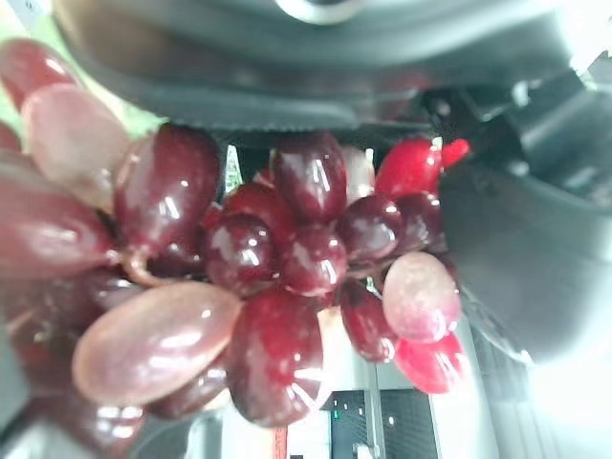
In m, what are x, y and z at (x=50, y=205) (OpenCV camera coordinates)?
(-0.065, -0.009, 0.070)

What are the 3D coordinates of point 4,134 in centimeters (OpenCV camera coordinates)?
(-9.6, -3.2, 8.7)

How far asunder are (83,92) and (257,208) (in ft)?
0.208

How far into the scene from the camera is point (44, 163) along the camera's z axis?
0.256 feet

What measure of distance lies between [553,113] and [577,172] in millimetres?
12

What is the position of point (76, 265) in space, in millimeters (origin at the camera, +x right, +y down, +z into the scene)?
(-61, 6, 73)

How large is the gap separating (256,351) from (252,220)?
0.035m

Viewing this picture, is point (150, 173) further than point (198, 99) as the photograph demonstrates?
Yes

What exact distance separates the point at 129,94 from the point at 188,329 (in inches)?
1.98

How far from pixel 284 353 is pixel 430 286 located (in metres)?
0.044

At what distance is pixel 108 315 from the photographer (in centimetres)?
7.4

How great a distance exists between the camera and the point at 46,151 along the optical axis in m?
0.078

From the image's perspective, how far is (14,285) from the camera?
0.069 meters

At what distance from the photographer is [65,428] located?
6.6 cm

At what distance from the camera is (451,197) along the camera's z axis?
2.85 inches

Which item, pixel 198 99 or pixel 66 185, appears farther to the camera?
pixel 66 185

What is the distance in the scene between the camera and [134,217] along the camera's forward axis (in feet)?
0.241

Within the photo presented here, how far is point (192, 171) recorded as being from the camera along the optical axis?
7.8cm

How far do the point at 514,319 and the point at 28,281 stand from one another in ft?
0.394

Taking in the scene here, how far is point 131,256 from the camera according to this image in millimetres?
75
